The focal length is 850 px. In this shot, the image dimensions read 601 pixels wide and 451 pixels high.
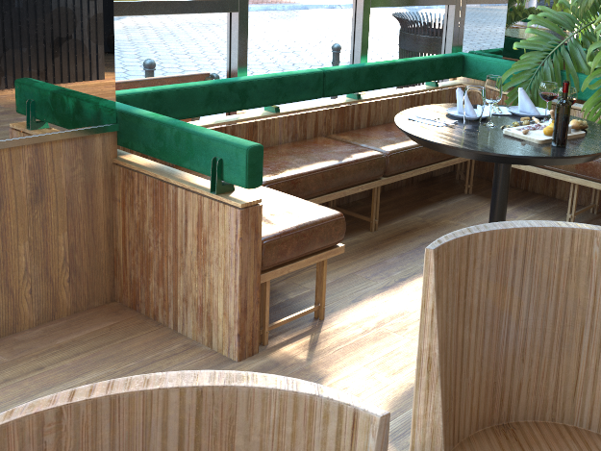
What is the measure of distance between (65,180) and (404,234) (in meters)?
1.91

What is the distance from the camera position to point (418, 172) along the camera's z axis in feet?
15.9

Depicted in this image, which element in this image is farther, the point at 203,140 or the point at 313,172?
the point at 313,172

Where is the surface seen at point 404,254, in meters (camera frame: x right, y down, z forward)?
(0.54, 0.15, 4.46)

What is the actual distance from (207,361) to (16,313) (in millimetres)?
782

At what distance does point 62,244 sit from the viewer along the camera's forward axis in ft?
12.0

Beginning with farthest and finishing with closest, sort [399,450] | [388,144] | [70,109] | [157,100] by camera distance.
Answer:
1. [388,144]
2. [157,100]
3. [70,109]
4. [399,450]

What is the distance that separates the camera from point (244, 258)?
326cm

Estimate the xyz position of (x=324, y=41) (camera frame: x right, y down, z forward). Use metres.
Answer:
(0.13, -1.08, 5.01)

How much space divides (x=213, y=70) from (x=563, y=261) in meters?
3.18

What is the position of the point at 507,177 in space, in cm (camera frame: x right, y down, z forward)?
(100, -23, 408)

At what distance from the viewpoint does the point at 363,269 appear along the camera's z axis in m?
4.26

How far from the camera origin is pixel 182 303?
3.56m

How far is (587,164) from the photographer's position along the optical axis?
15.4 ft

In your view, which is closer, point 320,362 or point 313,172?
point 320,362

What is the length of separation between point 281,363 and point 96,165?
3.63 feet

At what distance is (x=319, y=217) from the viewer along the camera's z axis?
140 inches

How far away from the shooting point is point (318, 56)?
16.4ft

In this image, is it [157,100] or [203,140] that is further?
[157,100]

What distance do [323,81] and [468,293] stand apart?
3.39 m

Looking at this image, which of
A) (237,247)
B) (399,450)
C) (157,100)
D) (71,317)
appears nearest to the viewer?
(399,450)

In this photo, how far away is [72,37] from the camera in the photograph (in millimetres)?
3420

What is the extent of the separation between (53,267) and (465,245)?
8.09 ft
